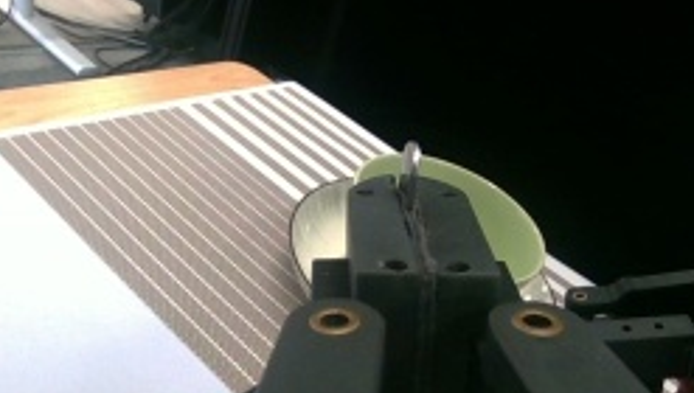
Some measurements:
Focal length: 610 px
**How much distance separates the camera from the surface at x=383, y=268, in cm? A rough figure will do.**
About 9 cm

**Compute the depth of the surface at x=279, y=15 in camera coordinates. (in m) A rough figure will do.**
About 1.65 m

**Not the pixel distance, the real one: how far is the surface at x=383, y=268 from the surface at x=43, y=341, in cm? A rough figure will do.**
About 25 cm

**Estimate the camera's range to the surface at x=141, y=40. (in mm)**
About 2068 mm

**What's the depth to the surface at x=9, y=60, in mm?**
About 1729 mm

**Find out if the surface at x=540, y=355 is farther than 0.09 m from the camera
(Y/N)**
N

